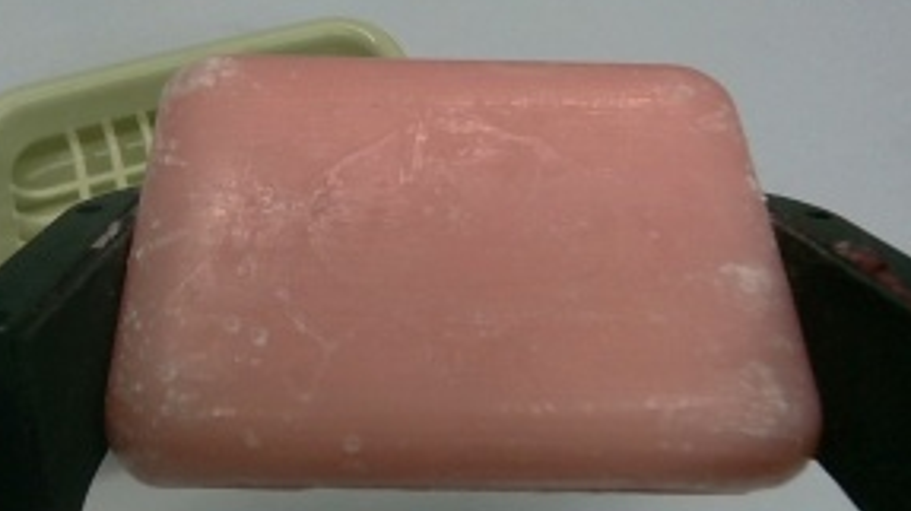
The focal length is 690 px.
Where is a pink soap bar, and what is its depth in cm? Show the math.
Position in the image: (458, 299)
Opposite edges: (130, 269), (783, 278)
Size in pixels = sqrt((783 - 130)^2 + (278 - 269)^2) = 653 px
Actual size: about 7.2 cm
Depth = focal length * actual size / size in pixels = 690 * 7.2 / 653 = 7.6 cm
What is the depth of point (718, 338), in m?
0.071
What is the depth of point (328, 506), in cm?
16.2
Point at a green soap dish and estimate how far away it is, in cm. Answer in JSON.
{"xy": [55, 138], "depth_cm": 18.8}
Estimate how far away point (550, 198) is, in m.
0.078
